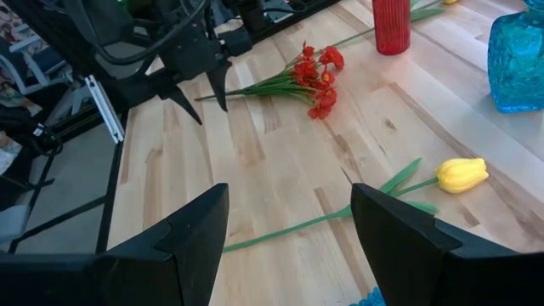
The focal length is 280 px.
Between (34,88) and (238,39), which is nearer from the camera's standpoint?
(238,39)

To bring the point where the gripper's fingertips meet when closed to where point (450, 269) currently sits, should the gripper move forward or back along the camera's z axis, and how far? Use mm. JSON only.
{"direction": "back", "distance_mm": 50}

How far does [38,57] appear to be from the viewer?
253.2 cm

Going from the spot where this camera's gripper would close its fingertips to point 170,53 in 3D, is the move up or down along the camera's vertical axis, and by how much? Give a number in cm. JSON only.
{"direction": "up", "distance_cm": 13.0}

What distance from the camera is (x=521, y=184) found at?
0.27 meters

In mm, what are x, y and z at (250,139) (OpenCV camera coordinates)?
(-34, -18, 441)

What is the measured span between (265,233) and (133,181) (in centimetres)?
28.6

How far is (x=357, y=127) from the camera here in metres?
0.38

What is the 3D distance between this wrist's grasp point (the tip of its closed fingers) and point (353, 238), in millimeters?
214

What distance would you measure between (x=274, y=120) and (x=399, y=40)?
9.01 inches

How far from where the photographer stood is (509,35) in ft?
0.87

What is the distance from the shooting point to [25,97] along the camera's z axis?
256.7 centimetres

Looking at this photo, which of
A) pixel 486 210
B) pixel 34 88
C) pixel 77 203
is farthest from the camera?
pixel 34 88

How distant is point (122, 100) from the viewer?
639 millimetres

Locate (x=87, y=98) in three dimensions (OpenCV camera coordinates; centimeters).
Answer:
(-174.7, -50.4, 260.9)

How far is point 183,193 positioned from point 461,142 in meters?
0.38

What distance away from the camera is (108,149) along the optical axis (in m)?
0.58

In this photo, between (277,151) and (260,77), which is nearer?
(277,151)

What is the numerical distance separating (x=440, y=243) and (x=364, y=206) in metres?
0.04

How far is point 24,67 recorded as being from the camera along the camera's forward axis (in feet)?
8.09

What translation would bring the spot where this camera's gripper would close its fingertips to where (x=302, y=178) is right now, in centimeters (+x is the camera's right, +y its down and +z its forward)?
(2.9, 1.7, 25.4)

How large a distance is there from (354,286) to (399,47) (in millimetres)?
356

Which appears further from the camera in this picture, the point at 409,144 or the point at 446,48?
the point at 446,48

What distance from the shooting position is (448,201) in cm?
28.2

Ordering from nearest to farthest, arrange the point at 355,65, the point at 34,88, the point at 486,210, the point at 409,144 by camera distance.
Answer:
the point at 486,210 < the point at 409,144 < the point at 355,65 < the point at 34,88

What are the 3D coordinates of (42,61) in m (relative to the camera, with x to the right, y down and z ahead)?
(-2.074, -0.811, 2.482)

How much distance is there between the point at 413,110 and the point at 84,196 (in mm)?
2235
